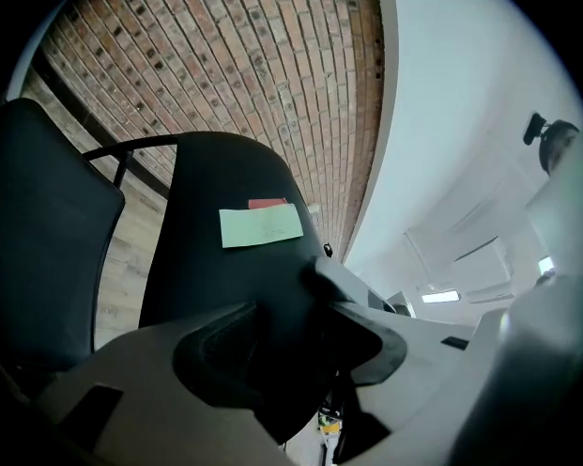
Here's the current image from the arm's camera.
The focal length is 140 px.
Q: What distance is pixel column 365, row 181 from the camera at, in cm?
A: roughly 111.8 cm
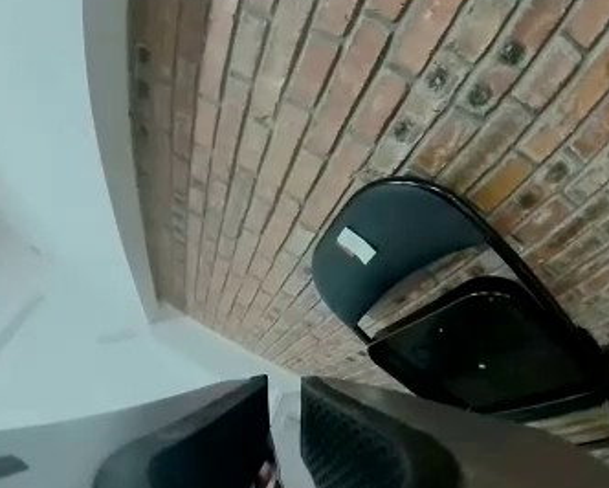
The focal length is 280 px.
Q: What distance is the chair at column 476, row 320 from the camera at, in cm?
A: roughly 43.8 cm
